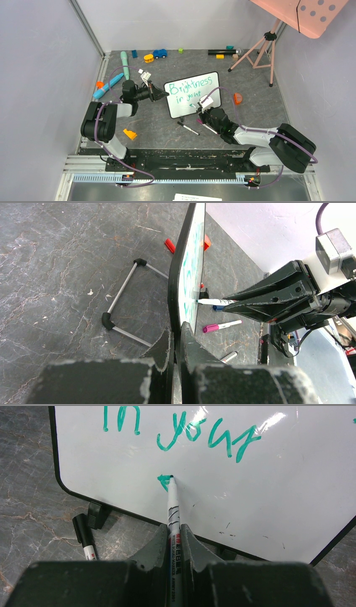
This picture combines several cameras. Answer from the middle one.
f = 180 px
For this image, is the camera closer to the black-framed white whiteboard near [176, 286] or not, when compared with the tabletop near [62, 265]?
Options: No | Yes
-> Yes
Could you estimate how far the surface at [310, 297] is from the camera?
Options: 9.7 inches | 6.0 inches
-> 9.7 inches
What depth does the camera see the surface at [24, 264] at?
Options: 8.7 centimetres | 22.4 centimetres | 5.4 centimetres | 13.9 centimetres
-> 22.4 centimetres
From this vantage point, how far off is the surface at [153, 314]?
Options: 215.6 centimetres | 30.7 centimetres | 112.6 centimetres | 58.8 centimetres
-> 30.7 centimetres
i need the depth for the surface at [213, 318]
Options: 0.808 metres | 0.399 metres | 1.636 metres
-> 0.399 metres
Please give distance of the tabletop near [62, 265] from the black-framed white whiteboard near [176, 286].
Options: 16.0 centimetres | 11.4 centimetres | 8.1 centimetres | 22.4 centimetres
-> 22.4 centimetres
